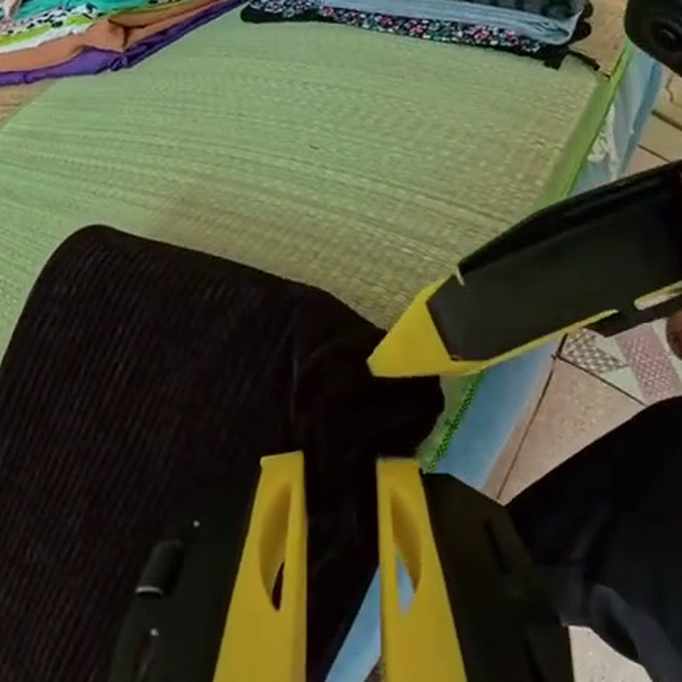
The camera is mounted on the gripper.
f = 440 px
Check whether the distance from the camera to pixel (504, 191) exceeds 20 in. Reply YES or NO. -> NO
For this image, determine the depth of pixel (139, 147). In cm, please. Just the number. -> 49.2
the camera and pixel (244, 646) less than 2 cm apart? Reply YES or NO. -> NO
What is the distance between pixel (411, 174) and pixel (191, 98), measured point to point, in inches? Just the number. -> 13.0
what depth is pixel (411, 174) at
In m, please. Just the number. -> 0.413
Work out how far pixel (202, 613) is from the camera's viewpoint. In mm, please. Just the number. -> 68
